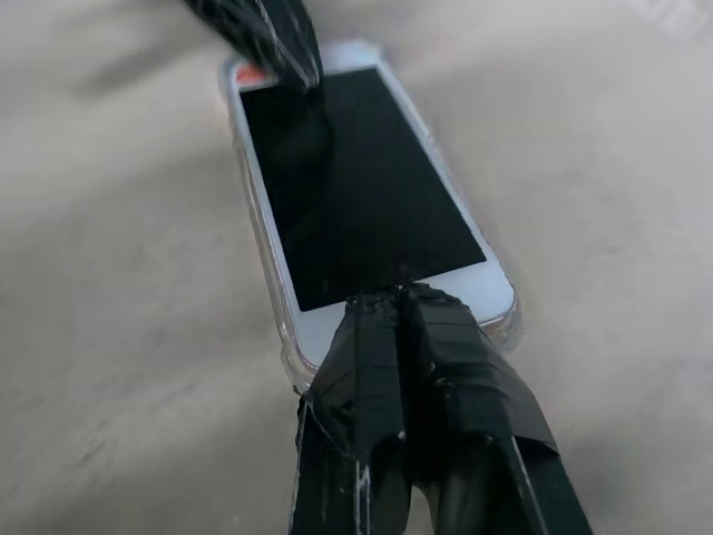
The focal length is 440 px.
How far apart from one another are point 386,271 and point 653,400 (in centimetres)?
7.0

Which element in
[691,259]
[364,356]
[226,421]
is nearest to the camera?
[364,356]

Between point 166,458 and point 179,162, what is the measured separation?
84 millimetres

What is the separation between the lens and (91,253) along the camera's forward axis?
117 millimetres

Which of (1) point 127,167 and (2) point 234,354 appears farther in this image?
(1) point 127,167

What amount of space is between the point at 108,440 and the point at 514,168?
0.13m

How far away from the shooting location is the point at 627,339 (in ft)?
0.36

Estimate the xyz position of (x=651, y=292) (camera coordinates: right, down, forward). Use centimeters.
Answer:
(8.2, 0.7, 11.8)

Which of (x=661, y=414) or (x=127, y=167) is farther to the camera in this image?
(x=127, y=167)

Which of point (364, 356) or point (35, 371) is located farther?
point (35, 371)

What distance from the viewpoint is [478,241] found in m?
0.12

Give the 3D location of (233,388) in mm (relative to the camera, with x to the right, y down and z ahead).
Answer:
(-27, 28, 101)

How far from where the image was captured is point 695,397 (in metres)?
0.10

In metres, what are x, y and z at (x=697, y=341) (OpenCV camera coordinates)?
(0.089, 0.019, 0.111)

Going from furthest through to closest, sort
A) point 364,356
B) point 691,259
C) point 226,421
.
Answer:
point 691,259
point 226,421
point 364,356

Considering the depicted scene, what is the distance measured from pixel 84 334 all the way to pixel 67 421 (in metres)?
0.02

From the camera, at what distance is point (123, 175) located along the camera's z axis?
130 mm

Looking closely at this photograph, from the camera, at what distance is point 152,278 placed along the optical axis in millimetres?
114

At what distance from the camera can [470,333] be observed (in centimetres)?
7.1

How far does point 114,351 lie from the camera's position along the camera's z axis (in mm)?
105

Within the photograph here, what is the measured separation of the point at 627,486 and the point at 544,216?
0.07 m

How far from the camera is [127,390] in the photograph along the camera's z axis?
0.329 ft

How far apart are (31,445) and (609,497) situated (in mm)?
124
